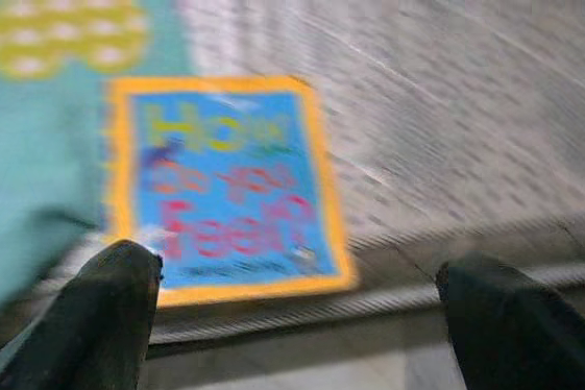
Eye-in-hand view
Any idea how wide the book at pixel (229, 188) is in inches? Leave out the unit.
6.0
